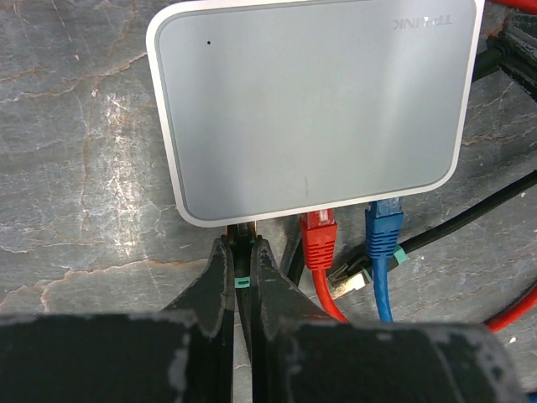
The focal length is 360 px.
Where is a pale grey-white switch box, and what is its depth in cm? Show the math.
Position in the image: (311, 90)
Endpoints: (159, 113), (464, 113)
Span in pixels = 464 − 159 = 305 px
Actual span ≈ 10.0 cm
Depth = focal length × actual span / span in pixels = 360 × 10.0 / 305 = 11.8 cm
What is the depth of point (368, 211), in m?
0.15
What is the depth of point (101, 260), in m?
0.17
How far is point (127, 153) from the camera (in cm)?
15.6
